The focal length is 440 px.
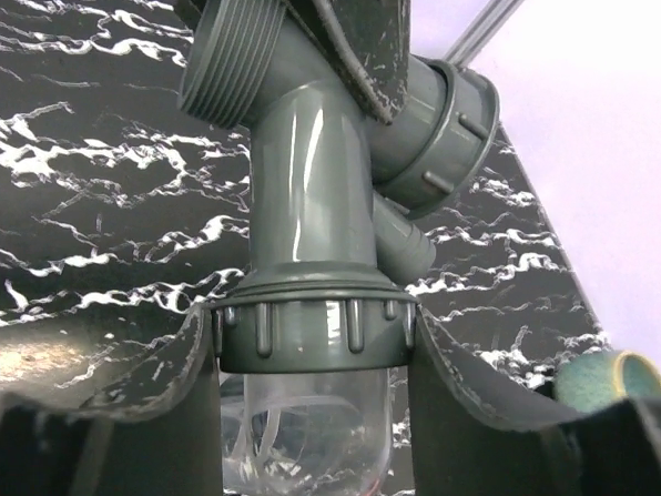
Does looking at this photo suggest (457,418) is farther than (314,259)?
No

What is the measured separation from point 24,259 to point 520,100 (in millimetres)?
717

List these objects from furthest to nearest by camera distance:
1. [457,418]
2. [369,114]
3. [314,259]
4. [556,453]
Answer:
[369,114] → [314,259] → [457,418] → [556,453]

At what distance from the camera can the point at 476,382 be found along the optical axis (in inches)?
3.21

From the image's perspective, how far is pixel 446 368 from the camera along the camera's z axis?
0.09 m

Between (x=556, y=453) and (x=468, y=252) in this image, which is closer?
(x=556, y=453)

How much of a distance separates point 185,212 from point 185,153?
0.07 metres

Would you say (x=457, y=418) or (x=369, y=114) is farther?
(x=369, y=114)

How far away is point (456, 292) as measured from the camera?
511mm

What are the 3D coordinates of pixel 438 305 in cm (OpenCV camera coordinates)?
(12.2, 6.5, 48.7)

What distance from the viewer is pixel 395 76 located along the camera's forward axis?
145 millimetres

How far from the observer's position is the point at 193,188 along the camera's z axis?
411 mm

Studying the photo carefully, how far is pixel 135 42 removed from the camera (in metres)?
0.46

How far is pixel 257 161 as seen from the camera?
5.65 inches

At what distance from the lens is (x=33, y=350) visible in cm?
29.5

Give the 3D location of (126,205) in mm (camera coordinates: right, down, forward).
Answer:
(-175, -36, 374)

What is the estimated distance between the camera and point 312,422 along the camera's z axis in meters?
0.12

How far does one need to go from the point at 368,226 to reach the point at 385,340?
0.04 metres

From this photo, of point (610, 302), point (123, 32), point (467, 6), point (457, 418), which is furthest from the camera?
point (467, 6)

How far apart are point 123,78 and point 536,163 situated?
601mm

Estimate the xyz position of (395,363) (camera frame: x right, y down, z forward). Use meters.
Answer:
(0.018, 0.032, 0.121)

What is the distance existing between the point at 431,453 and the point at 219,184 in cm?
37.0

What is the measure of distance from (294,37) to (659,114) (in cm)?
60.5
